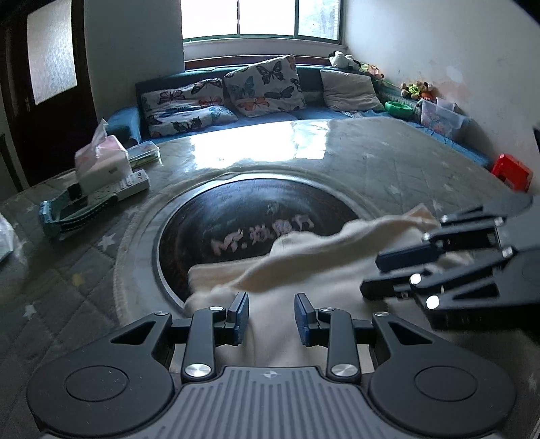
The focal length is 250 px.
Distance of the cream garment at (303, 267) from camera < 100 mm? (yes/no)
No
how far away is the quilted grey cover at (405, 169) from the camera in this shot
393 mm
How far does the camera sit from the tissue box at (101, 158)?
294 mm
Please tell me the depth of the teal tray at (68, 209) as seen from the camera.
273 mm
